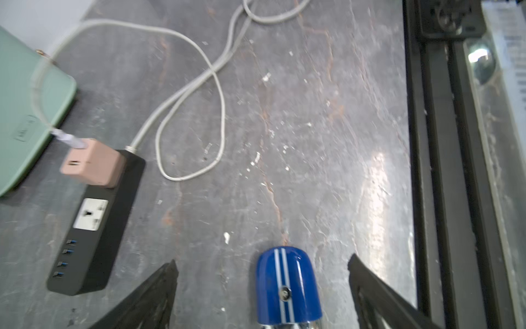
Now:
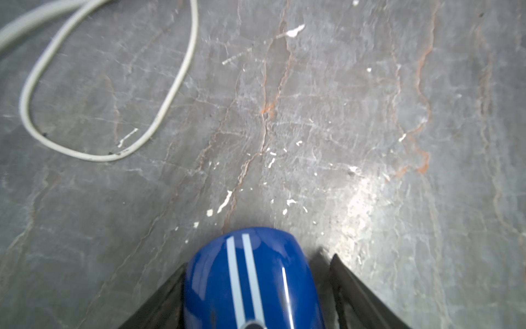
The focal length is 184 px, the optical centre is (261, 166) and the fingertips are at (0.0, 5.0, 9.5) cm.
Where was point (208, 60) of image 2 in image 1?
[231, 104]
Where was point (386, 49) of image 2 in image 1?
[310, 68]
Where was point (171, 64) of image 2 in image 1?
[216, 112]
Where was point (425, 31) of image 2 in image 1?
[327, 52]
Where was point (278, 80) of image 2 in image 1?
[265, 101]
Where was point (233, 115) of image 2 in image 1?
[250, 122]
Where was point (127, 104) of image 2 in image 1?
[203, 135]
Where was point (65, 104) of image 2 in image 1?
[176, 145]
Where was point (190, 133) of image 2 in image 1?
[234, 137]
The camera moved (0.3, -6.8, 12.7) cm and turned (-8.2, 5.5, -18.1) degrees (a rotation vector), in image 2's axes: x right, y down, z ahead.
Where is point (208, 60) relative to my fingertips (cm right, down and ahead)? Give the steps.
In image 1: (231, 104)
Lens distortion: small
Corrected for the turn = (231, 104) rotated by (8.2, -5.5, 18.1) degrees = (237, 62)
Disparity in x = 237 − 208 = 29 px
Pixels from centre = 237 − 261 = -24 px
Depth = (focal length × move right − pixels from centre × move ahead) ÷ disparity = (184 × 0.3 − (-24) × 12.7) ÷ 29 = (55.2 − (-304.8)) ÷ 29 = 360 ÷ 29 = 12.4 cm
Right of the camera ≈ -3.6 cm
Down from the camera ≈ -6.7 cm
Offset = (right, down, depth) − fingertips = (-3.6, -6.7, 12.4) − (0.0, 5.0, 9.5) = (-3.6, -11.7, 2.9) cm
If I closed now, would that point be between the fingertips? no
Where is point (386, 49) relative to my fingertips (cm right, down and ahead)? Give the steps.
In image 1: (310, 68)
Lens distortion: small
Corrected for the turn = (310, 68) rotated by (8.2, -5.5, 18.1) degrees = (329, 55)
Disparity in x = 329 − 386 = -57 px
Pixels from centre = 329 − 261 = 68 px
Depth = (focal length × move right − pixels from centre × move ahead) ÷ disparity = (184 × 0.3 − 68 × 12.7) ÷ (-57) = (55.2 − 863.6) ÷ (-57) = -808.4 ÷ (-57) = 14.2 cm
Right of the camera ≈ 9.7 cm
Down from the camera ≈ -8.5 cm
Offset = (right, down, depth) − fingertips = (9.7, -8.5, 14.2) − (0.0, 5.0, 9.5) = (9.7, -13.5, 4.7) cm
If I closed now, would that point be between the fingertips? no
